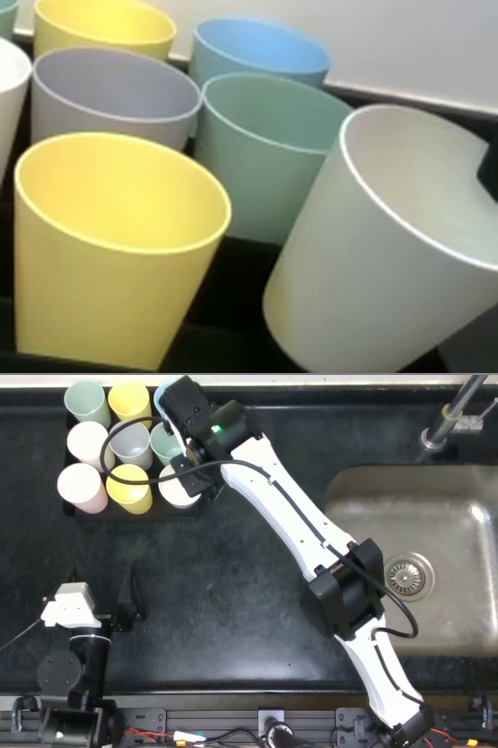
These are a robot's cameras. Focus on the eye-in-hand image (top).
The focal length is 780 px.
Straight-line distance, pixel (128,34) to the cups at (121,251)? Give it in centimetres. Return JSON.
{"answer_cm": 25.5}
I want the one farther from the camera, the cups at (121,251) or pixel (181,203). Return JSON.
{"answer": "pixel (181,203)"}
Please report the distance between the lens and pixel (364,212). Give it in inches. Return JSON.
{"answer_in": 10.4}
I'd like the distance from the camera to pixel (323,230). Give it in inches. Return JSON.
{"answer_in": 11.1}
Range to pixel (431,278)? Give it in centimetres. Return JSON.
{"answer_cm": 26.2}
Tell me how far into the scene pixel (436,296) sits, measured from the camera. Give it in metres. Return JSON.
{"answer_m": 0.267}
